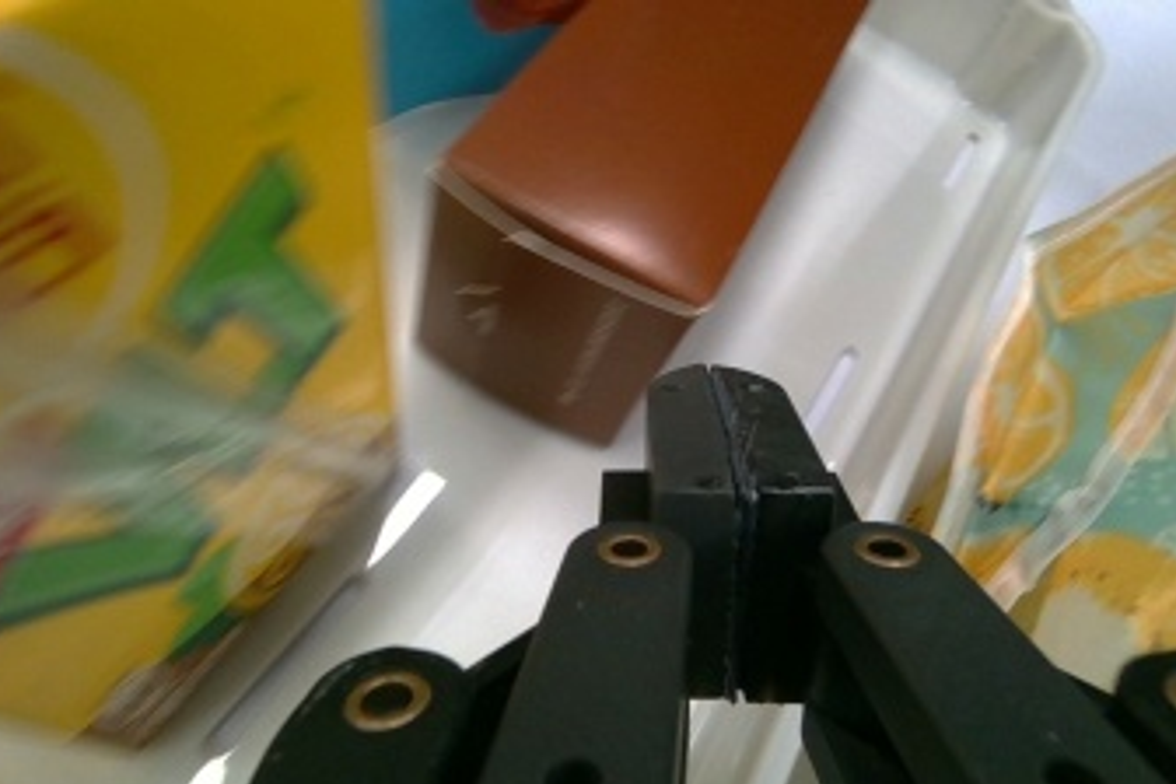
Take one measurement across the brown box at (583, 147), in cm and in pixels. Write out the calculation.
Real size ~ 4.6 cm
Endpoints: (494, 101), (745, 233)
Apparent size = sqrt((745 - 494)**2 + (233 - 101)**2) = 284 px
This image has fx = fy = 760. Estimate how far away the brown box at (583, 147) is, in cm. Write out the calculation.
Distance from the camera = focal length * real size / apparent size = 760 * 4.6 / 284 = 12.3 cm
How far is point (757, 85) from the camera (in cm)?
14.4
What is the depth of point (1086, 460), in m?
0.134
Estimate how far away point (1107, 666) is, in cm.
10.5
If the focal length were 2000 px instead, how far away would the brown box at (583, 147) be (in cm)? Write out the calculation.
Distance from the camera = focal length * real size / apparent size = 2000 * 4.6 / 284 = 32.4 cm
